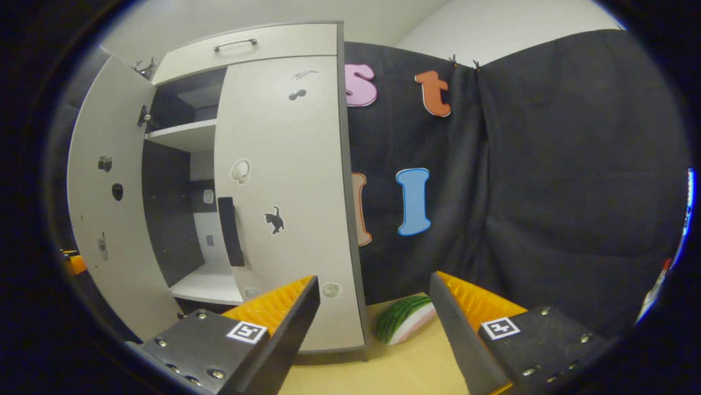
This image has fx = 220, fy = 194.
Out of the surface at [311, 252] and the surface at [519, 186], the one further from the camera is the surface at [519, 186].
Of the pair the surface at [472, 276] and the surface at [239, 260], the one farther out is the surface at [472, 276].
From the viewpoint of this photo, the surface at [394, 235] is 87.3 centimetres away.
